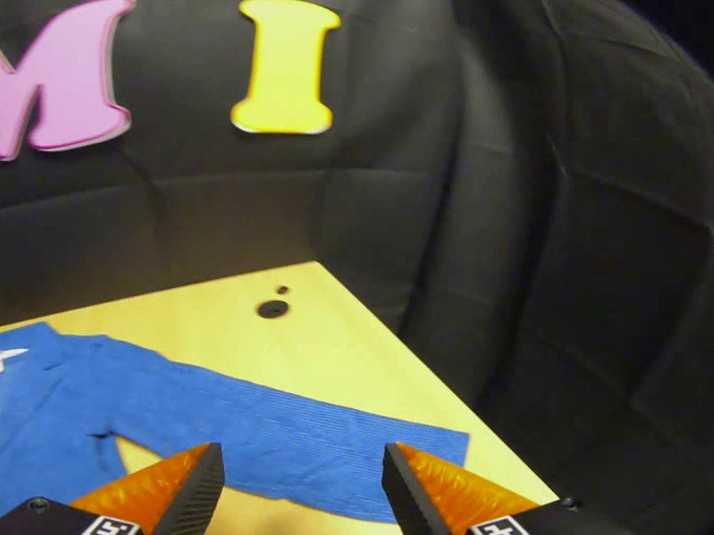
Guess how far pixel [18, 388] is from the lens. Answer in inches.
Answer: ~8.7 inches
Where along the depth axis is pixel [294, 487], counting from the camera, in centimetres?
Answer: ~21.1 centimetres
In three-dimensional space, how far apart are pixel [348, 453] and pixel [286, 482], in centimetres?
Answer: ~6.3 centimetres
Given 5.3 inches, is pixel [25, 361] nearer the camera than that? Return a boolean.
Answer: false
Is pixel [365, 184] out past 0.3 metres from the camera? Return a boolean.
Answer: true
